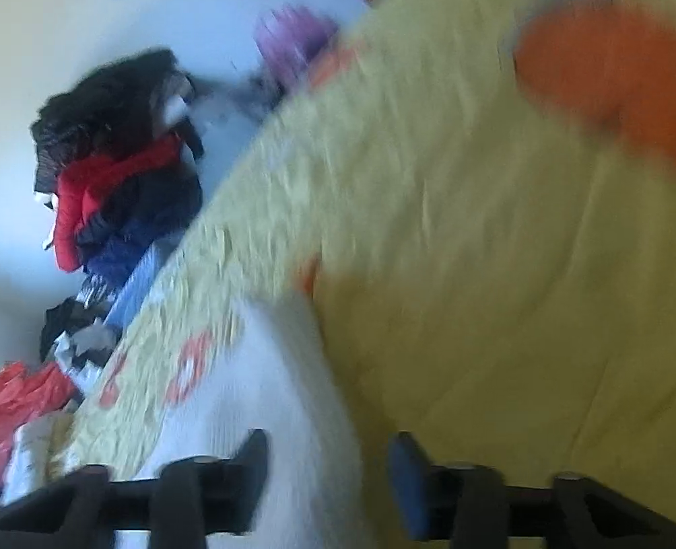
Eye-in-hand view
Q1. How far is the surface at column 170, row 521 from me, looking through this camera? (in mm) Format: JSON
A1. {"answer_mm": 68}

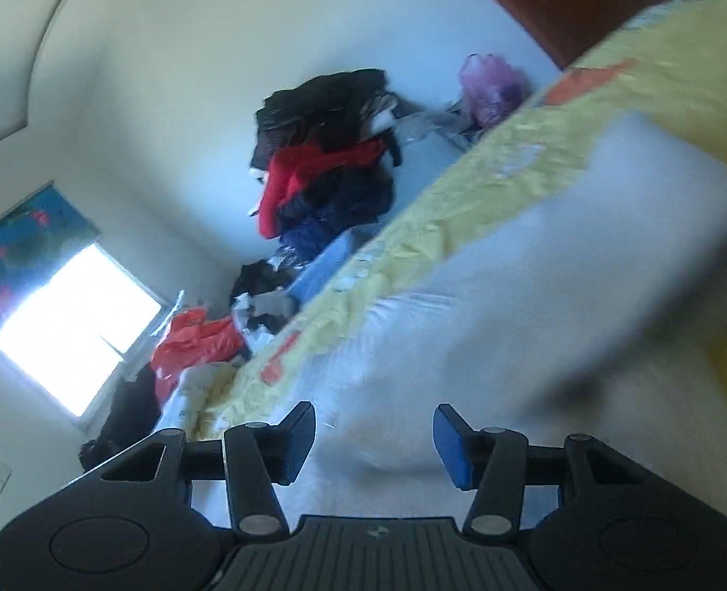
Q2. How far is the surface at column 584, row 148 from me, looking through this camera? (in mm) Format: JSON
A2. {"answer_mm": 268}

